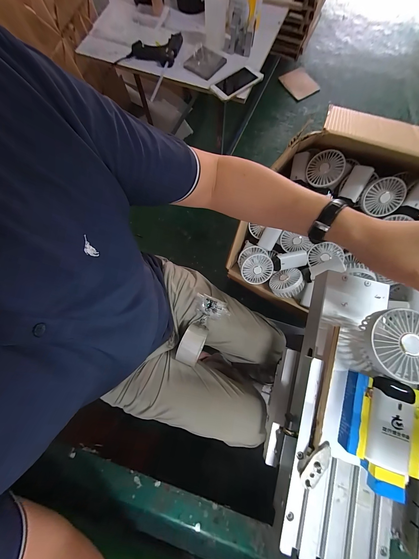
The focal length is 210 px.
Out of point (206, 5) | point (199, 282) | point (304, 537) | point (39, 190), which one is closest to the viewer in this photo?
point (39, 190)

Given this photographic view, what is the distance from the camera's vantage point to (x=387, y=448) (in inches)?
9.27

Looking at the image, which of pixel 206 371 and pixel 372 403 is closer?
pixel 372 403

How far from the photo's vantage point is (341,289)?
357 millimetres

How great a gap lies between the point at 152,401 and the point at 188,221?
1091 mm

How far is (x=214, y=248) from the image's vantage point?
53.53 inches

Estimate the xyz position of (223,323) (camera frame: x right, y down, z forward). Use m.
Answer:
(0.035, 0.111, 0.524)

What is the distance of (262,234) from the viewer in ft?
2.04

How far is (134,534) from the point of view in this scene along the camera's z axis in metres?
0.43

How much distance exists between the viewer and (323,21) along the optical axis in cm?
153.1

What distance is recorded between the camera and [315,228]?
0.27m

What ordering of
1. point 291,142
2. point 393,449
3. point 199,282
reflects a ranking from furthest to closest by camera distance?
point 199,282, point 291,142, point 393,449

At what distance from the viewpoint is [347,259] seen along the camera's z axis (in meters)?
0.59

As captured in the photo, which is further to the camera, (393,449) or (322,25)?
(322,25)

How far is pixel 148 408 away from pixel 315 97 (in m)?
2.15

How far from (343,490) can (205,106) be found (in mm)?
1797

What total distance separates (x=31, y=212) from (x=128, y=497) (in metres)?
0.61

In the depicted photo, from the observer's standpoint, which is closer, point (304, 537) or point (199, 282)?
point (304, 537)

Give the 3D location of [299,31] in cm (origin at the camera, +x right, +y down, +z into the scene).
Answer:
(54.9, -151.8, 126.9)

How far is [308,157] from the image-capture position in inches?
22.61

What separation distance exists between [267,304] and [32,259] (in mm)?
1048

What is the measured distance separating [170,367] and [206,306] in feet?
0.56

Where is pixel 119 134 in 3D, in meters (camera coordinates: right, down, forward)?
(-0.090, -0.145, 0.207)
